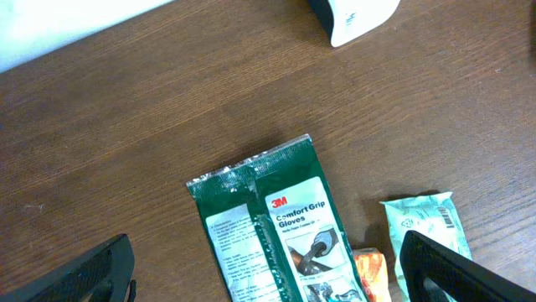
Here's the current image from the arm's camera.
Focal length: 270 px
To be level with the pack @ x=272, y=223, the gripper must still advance 14.3 cm.
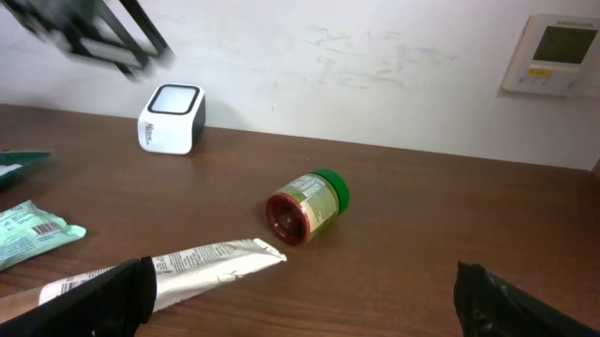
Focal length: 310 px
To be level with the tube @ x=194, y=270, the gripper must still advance 12.8 cm.
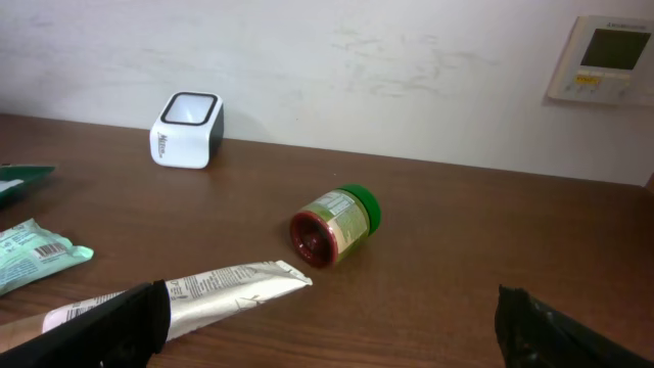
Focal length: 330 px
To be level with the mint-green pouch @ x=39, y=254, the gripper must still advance 17.3 cm.
